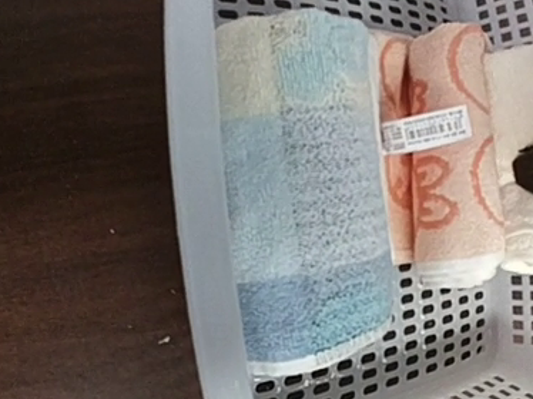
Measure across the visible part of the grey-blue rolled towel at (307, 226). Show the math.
True size ≈ 13.4 cm
Edges: (291, 12), (319, 366)
Size in the image = √((319 - 291)² + (366 - 12)²) = 355 px
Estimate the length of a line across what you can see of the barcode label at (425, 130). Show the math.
True size ≈ 1.7 cm
Edges: (422, 115), (430, 148)
Size in the image = √((430 - 422)² + (148 - 115)²) = 34 px
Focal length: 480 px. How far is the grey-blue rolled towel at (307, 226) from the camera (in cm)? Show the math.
Depth = focal length · true size / size in the image = 480 · 13.4 / 355 = 18.1 cm
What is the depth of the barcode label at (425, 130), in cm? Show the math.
Depth = focal length · true size / size in the image = 480 · 1.7 / 34 = 24.0 cm
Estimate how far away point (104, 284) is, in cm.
19.9
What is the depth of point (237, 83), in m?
0.16
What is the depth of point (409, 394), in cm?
28.1
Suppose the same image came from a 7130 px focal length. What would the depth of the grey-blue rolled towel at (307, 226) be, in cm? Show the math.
Depth = focal length · true size / size in the image = 7130 · 13.4 / 355 = 269.1 cm
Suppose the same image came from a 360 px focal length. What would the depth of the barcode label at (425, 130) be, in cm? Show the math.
Depth = focal length · true size / size in the image = 360 · 1.7 / 34 = 18.0 cm
